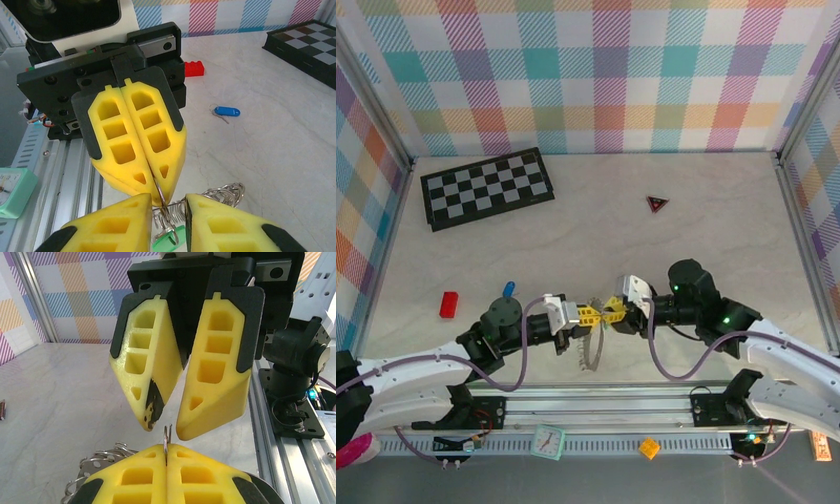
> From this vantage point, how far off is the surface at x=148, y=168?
10.1 centimetres
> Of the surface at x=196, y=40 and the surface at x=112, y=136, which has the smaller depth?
The surface at x=112, y=136
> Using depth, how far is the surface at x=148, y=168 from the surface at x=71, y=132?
30.1 centimetres
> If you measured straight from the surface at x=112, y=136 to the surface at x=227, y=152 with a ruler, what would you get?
26.7 centimetres
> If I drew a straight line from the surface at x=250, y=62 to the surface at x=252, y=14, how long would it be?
26.1 centimetres
